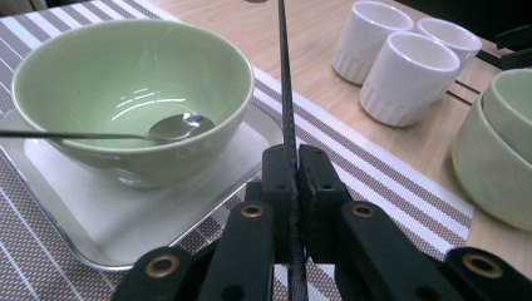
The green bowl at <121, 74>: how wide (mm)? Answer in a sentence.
The width across the green bowl at <121, 74> works out to 114 mm.
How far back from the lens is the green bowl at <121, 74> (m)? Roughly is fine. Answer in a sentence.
From the viewpoint of this photo, the green bowl at <121, 74> is 0.19 m away.
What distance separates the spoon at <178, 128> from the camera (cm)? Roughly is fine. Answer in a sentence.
From the viewpoint of this photo, the spoon at <178, 128> is 19 cm away.
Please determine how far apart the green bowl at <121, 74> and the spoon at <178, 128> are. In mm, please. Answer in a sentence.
The actual distance between the green bowl at <121, 74> and the spoon at <178, 128> is close to 58 mm.
